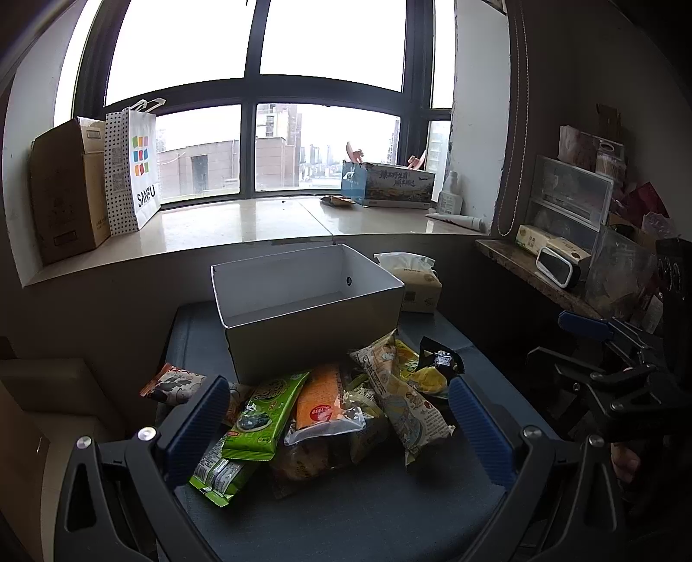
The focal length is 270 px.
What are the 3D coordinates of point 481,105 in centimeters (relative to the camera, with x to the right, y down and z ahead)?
(48.6, -67.6, 64.4)

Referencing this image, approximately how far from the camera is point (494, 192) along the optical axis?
2.346 ft

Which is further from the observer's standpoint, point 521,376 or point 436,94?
point 521,376

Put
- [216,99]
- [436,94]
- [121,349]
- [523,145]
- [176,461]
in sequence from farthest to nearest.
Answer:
[436,94], [216,99], [523,145], [121,349], [176,461]

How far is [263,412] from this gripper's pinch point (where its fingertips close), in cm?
20.7

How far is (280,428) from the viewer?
0.847 ft

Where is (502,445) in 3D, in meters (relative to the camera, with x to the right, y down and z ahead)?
(0.052, 0.047, 0.065)

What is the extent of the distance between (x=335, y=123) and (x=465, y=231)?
2.327ft

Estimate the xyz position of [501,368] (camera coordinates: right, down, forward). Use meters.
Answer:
(0.808, 0.351, 1.141)

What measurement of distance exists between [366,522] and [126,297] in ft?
2.12

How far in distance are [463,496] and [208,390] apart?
325 millimetres

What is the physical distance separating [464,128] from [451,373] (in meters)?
0.90

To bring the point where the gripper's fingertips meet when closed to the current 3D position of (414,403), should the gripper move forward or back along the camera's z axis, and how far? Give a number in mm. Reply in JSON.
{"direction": "forward", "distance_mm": 151}

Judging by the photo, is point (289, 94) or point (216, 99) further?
point (289, 94)

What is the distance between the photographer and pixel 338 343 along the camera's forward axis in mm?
420

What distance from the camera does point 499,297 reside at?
0.96 metres

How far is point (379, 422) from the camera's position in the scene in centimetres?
28.9

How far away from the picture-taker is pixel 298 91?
80.5 cm

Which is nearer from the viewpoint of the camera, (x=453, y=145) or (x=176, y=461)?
(x=176, y=461)

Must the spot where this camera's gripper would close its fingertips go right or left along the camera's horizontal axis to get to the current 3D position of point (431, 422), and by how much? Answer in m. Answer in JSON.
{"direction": "right", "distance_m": 0.102}

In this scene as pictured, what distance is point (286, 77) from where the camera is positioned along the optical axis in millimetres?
756

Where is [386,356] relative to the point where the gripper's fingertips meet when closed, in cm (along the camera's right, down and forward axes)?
(5.7, 3.6, 19.8)

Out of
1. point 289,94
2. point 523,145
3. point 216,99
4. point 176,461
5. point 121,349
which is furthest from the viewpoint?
point 289,94

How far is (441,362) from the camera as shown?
32.4 centimetres

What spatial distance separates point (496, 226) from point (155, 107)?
1239mm

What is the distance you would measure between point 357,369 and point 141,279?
0.51m

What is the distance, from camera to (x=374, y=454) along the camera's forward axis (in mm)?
296
